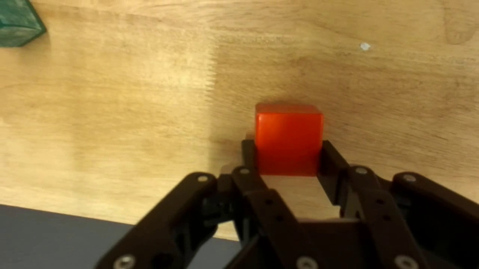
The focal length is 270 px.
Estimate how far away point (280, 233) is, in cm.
7.9
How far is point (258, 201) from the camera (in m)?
0.096
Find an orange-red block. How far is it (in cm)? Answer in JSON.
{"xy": [288, 138], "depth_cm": 15.2}
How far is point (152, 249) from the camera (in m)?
0.080
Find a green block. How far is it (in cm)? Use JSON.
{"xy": [22, 27], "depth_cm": 15.2}
